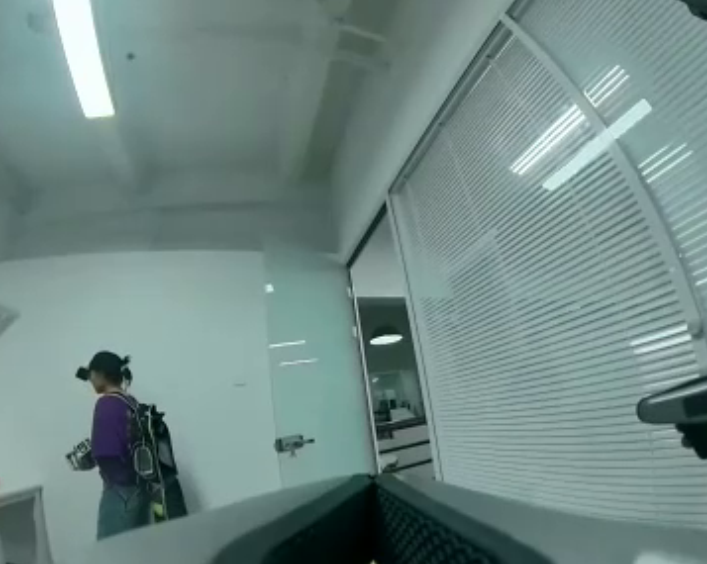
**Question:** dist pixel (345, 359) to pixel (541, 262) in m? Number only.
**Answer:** 1.6

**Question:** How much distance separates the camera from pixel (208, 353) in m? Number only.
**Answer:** 2.0

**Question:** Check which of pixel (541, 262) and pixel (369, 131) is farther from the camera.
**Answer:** pixel (369, 131)

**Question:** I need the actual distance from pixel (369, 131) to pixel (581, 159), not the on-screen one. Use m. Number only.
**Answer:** 1.5

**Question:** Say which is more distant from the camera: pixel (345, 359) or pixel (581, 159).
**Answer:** pixel (345, 359)

